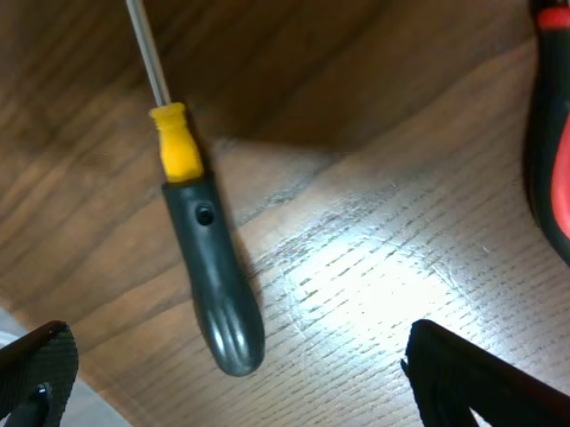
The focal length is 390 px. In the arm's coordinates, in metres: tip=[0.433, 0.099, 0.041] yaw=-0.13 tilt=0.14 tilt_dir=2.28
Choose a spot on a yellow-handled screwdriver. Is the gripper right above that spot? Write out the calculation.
Yellow-handled screwdriver: at (228, 313)
Going straight down, the gripper lands at: (246, 274)
Gap right in the image ≈ -0.006 m
Gap up in the image ≈ -0.012 m
Image right, in the arm's axes = (cos(yaw), sin(yaw)) = (cos(-0.13), sin(-0.13)) = (0.992, -0.130)
Image up, in the arm's axes = (-sin(yaw), cos(yaw)) = (0.130, 0.992)
Move = gap right * image right + gap up * image up = -0.006 * (0.992, -0.130) + (-0.012) * (0.130, 0.992) = (-0.008, -0.011) m
New position = tip + move = (0.433, 0.099) + (-0.008, -0.011) = (0.425, 0.088) m
Distance to move = sqrt((-0.008)^2 + (-0.011)^2) = 0.014 m
Lined up (within 0.02 m)? 0.014 < 0.02, so yes
